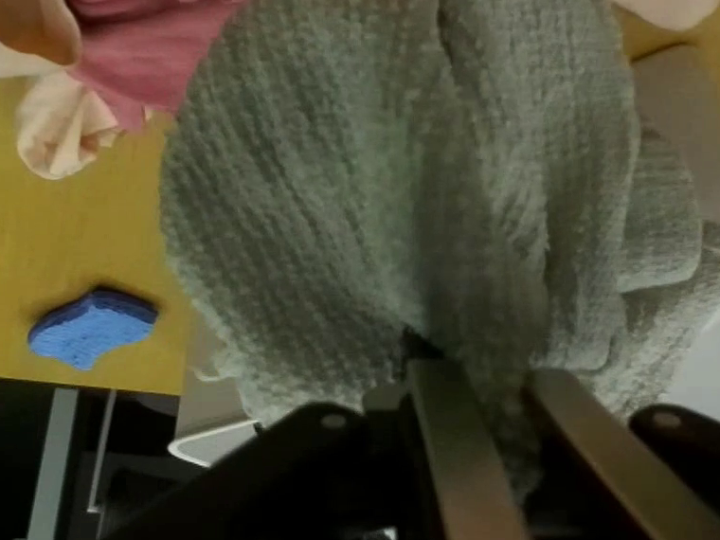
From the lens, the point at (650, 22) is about 38 centimeters away.
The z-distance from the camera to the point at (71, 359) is 64 centimeters.
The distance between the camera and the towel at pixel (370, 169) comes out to 14 centimeters.
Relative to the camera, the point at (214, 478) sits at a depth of 10 centimeters.
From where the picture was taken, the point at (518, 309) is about 13 centimeters away.
